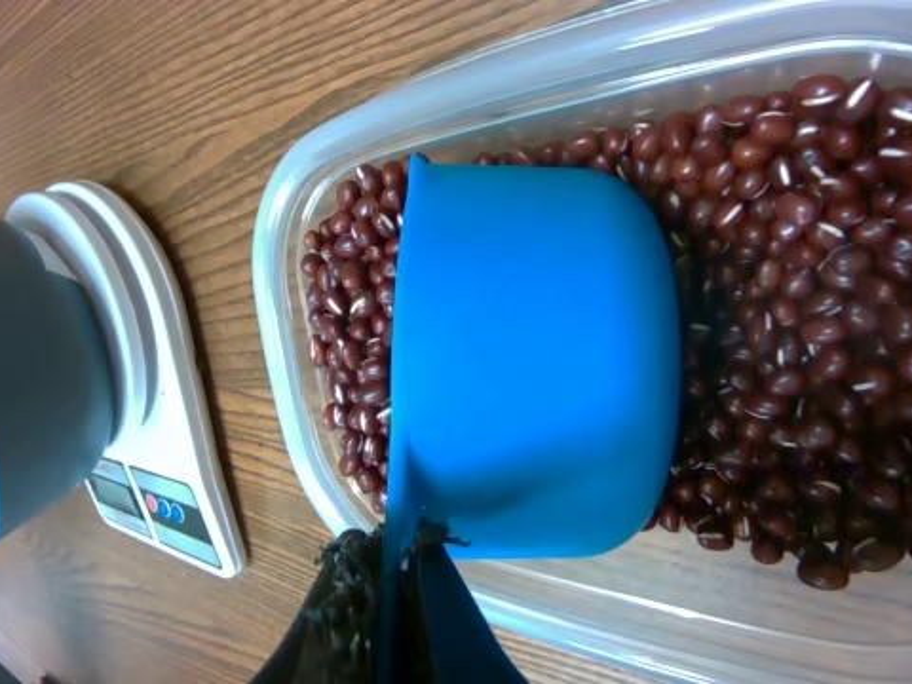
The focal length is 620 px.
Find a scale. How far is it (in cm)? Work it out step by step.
Position in the image: (158, 493)
Opposite edges: (71, 183), (185, 562)
Apparent size = sqrt((185 - 71)^2 + (562 - 183)^2) = 396 px
True size: about 22.0 cm
Distance = focal length * true size / apparent size = 620 * 22.0 / 396 = 34.4 cm
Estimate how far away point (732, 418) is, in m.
0.119
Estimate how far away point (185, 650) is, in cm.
43.0
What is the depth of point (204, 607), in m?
0.393
